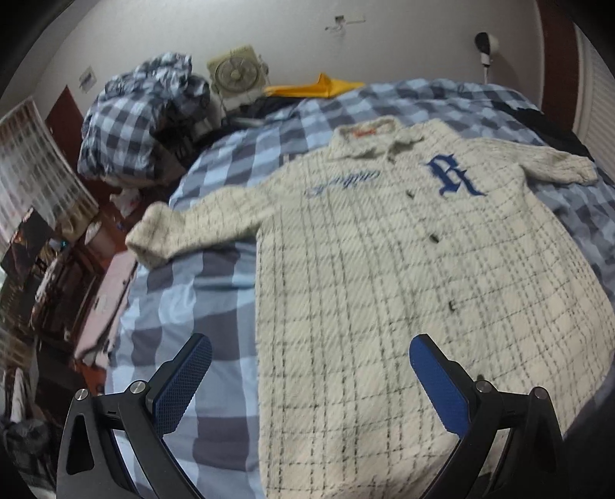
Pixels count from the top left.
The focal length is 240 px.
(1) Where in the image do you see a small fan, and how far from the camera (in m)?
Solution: (236, 73), 1.275 metres
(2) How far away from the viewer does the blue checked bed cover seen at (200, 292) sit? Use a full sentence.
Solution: Measured from the camera, the blue checked bed cover seen at (200, 292) is 0.356 metres away.
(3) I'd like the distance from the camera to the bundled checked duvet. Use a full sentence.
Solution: The distance between the lens and the bundled checked duvet is 0.831 metres.
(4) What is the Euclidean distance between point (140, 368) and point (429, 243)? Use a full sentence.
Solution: Going straight from point (140, 368) to point (429, 243) covers 0.497 metres.
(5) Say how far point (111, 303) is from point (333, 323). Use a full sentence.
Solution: From point (111, 303) to point (333, 323) it is 1.506 metres.
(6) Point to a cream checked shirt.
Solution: (403, 276)
